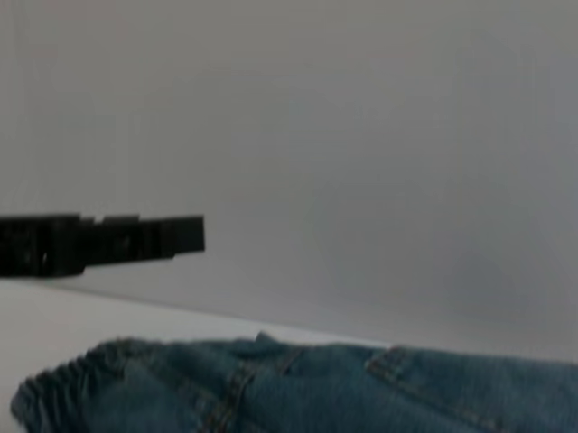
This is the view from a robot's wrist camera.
3D distance between point (477, 56) and point (247, 87)	7 inches
farther of point (247, 87) and point (477, 56)	point (247, 87)
point (125, 172) distance from viewpoint	21 inches
